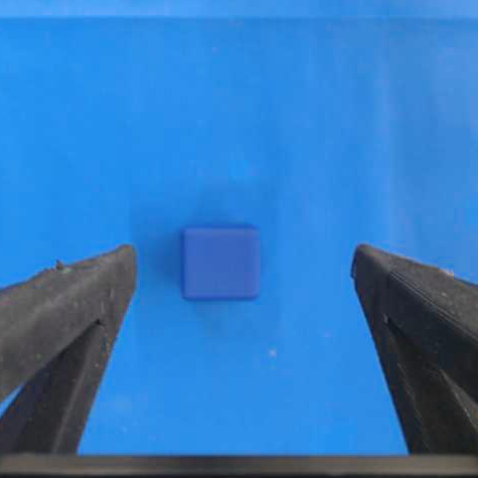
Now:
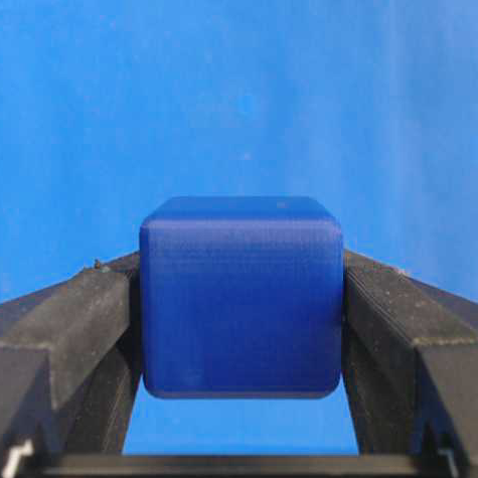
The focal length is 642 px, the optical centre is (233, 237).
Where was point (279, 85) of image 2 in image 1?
[272, 148]
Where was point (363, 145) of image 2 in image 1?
[359, 208]
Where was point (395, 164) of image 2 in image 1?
[392, 227]
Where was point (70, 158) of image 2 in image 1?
[61, 223]
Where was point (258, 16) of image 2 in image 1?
[251, 81]
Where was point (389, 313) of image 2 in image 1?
on the gripper
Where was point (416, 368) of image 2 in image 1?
on the gripper
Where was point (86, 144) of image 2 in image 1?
[76, 209]
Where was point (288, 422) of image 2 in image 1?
out of view
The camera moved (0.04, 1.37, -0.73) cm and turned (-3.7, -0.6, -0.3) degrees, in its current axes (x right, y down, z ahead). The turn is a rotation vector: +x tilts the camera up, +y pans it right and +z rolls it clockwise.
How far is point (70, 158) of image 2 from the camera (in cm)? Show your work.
Same point in image 1: (61, 223)
Lens distortion: small
Without the rotation = (61, 223) rotated by (3.7, 0.6, 0.3) degrees = (68, 181)
Shift in y = 181 − 158 = 23 px
Pixels from centre = 181 − 237 = -56 px
Depth = (focal length × move down − pixels from centre × move ahead) / shift = (642 × 1.37 − (-56) × (-0.73)) / 23 = (879.54 − 40.88) / 23 = 838.66 / 23 = 36.5 cm
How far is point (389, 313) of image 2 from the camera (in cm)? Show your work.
Same point in image 1: it moves with the camera, so can't triangulate
Depth by eye ≈ 10.9 cm
